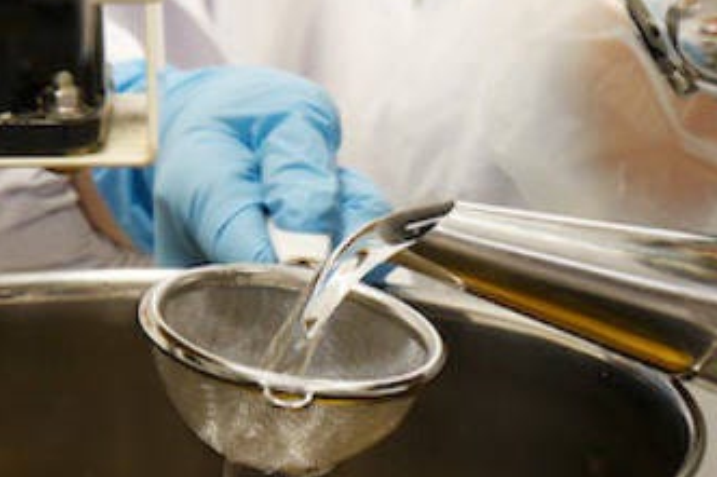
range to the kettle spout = 83.2 centimetres
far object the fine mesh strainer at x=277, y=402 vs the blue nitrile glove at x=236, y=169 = The blue nitrile glove
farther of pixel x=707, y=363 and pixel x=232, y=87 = Pixel x=232, y=87
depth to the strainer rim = 83.1 centimetres
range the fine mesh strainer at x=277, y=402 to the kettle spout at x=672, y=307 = 12.1 centimetres
